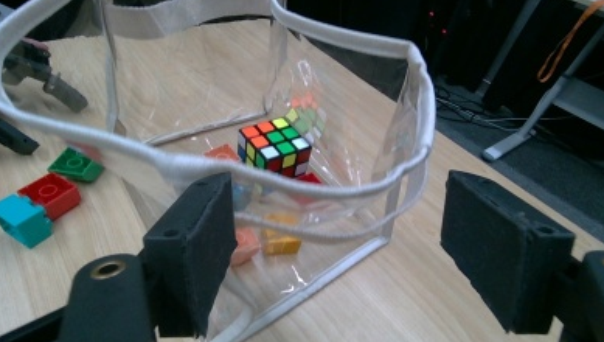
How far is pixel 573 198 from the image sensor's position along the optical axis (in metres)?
1.505

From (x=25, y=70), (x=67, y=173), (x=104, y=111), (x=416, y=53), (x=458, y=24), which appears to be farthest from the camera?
(x=458, y=24)

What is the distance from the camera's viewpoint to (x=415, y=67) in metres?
0.189

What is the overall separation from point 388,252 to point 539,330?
0.274 metres

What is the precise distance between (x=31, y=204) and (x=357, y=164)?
0.326 metres

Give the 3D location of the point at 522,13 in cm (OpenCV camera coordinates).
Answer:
(121.3, -86.7, 181.3)

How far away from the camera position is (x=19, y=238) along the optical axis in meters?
0.275

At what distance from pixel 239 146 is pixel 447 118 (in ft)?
5.679

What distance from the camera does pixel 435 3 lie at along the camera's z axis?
177.5cm

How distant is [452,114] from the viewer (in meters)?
1.878

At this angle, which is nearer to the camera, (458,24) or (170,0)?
(170,0)

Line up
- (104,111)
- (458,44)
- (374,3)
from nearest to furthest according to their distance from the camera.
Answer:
(104,111)
(374,3)
(458,44)

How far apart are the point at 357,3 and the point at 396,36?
0.245 metres

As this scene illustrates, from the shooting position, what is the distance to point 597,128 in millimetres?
1699

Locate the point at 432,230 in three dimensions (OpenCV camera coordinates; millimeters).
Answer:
(144, 66, 368)

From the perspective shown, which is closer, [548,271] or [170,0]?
[548,271]

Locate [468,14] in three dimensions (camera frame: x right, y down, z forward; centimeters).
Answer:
(70.7, -66.4, 140.9)

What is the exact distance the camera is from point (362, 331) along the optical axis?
0.900 ft

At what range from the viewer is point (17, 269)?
26.5 cm

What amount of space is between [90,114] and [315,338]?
36.4 cm

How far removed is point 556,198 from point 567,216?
0.358 feet

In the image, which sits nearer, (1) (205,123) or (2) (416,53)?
(2) (416,53)

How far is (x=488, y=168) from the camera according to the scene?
1.547 feet
